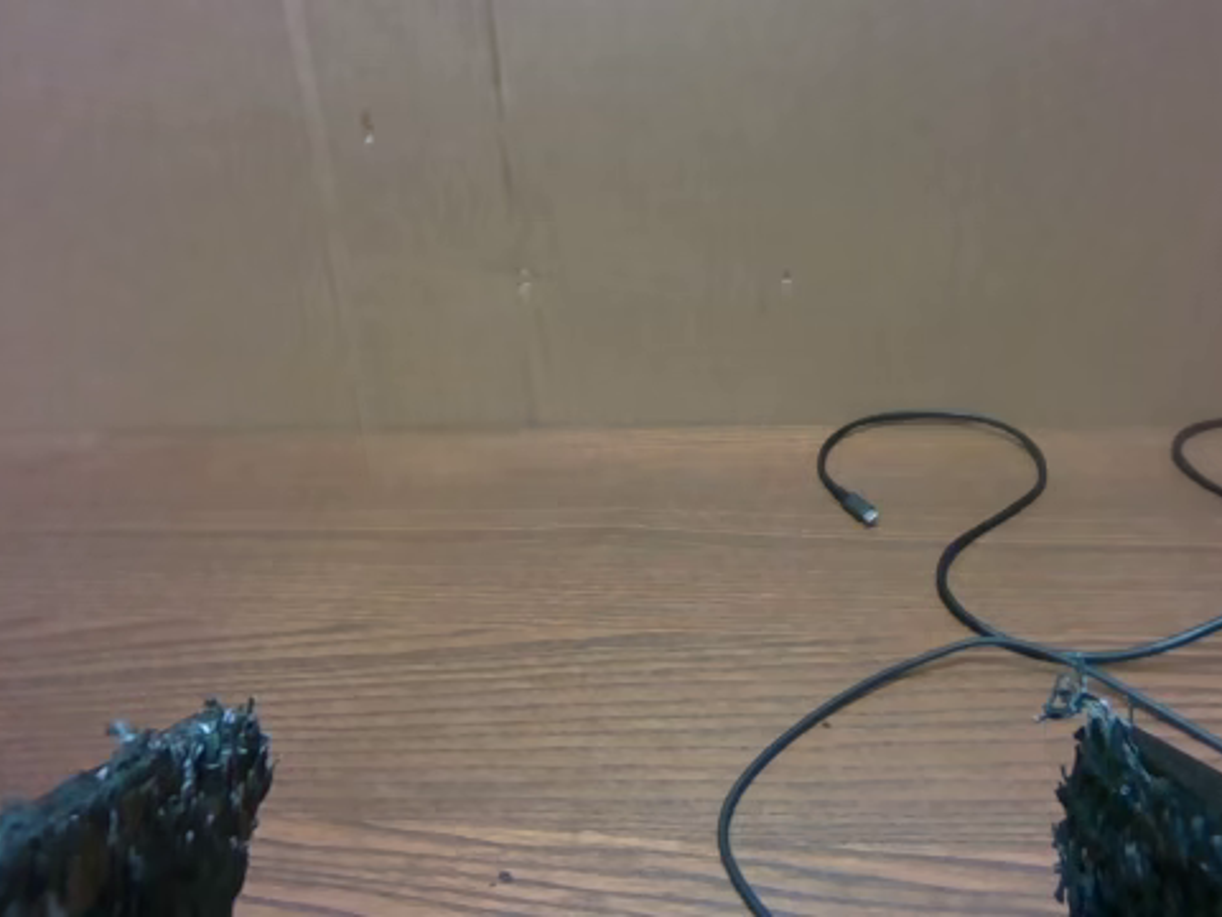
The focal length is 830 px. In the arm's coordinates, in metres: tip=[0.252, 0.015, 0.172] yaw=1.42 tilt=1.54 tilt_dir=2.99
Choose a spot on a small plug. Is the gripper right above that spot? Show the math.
Small plug: pixel (851, 500)
Where the gripper would land: below the picture
Error right in the picture ≈ 0.101 m
Error up in the picture ≈ 0.379 m
Picture right, in the arm's axes = (cos(yaw), sin(yaw)) = (cos(1.42), sin(1.42)) = (0.150, 0.989)
Picture up, in the arm's axes = (-sin(yaw), cos(yaw)) = (-0.989, 0.150)
Move = error right × picture right + error up × picture up = 0.101 × (0.150, 0.989) + 0.379 × (-0.989, 0.150) = (-0.360, 0.157) m
Target = tip + move = (0.252, 0.015) + (-0.360, 0.157) = (-0.108, 0.172) m
Length of the move = √((-0.360)² + 0.157²) = 0.393 m
Lined up (within 0.02 m)? 0.393 ≥ 0.02, so no
